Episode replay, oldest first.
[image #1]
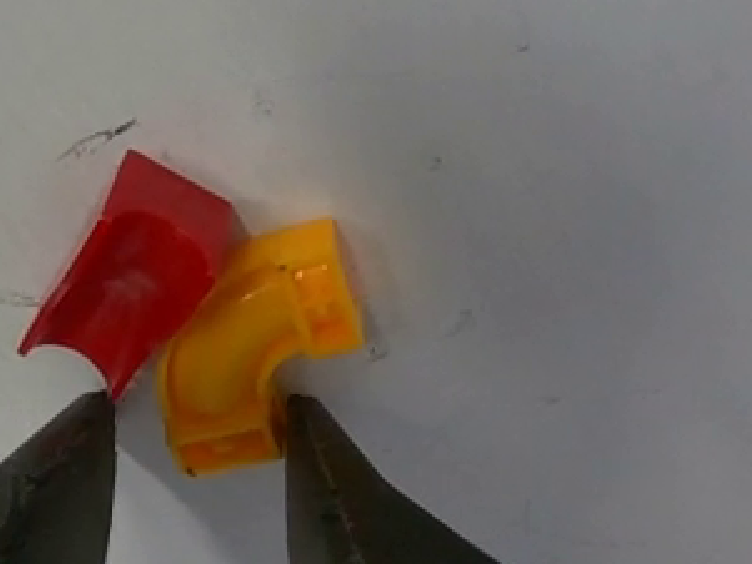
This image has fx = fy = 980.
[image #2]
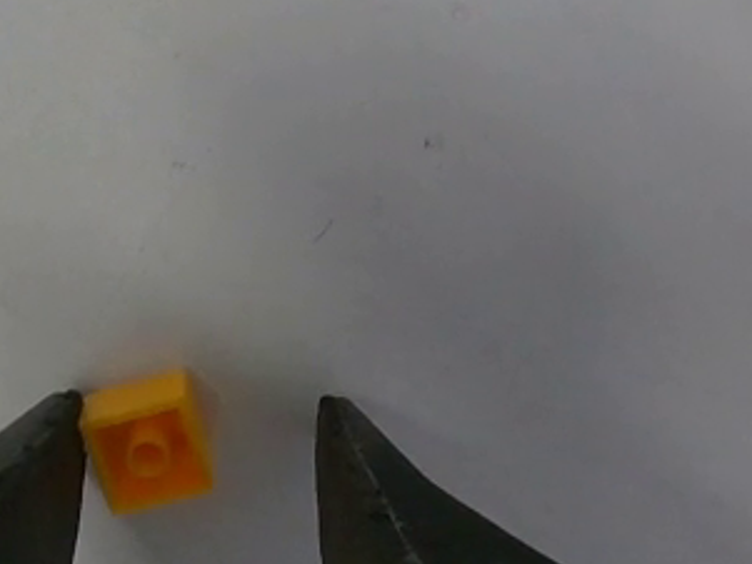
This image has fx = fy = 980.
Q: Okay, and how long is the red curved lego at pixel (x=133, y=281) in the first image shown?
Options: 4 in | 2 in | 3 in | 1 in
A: 1 in
